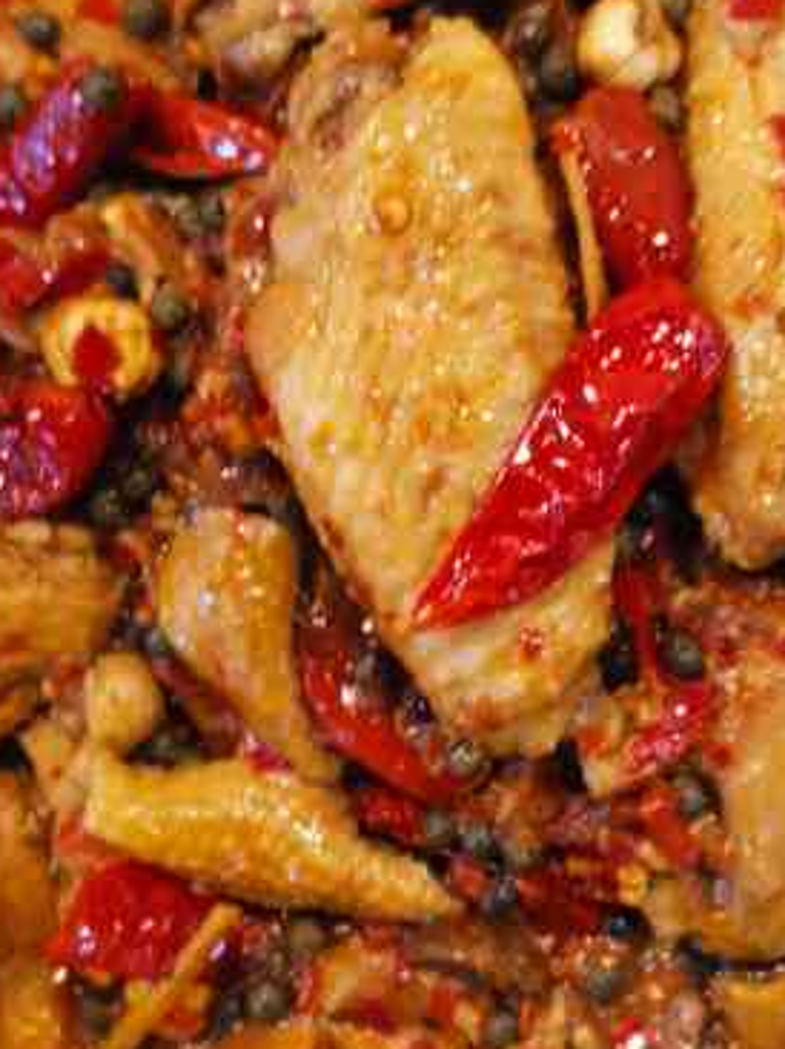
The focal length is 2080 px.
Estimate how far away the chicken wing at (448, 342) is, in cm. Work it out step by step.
Edge pixels: (375, 25), (481, 751)
True span ~ 9.2 cm
Span in the image = sqrt((481 - 375)**2 + (751 - 25)**2) = 734 px
Depth = focal length * true span / span in the image = 2080 * 9.2 / 734 = 26.1 cm
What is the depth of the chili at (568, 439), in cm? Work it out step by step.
Edge pixels: (681, 284), (451, 629)
True span ~ 4.9 cm
Span in the image = sqrt((681 - 451)**2 + (629 - 284)**2) = 415 px
Depth = focal length * true span / span in the image = 2080 * 4.9 / 415 = 24.6 cm
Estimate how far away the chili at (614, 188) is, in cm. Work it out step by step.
Edge pixels: (594, 87), (672, 280)
True span ~ 2.8 cm
Span in the image = sqrt((672 - 594)**2 + (280 - 87)**2) = 208 px
Depth = focal length * true span / span in the image = 2080 * 2.8 / 208 = 28.0 cm
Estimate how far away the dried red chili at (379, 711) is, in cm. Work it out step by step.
Edge pixels: (306, 606), (443, 807)
True span ~ 3.2 cm
Span in the image = sqrt((443 - 306)**2 + (807 - 606)**2) = 243 px
Depth = focal length * true span / span in the image = 2080 * 3.2 / 243 = 27.4 cm
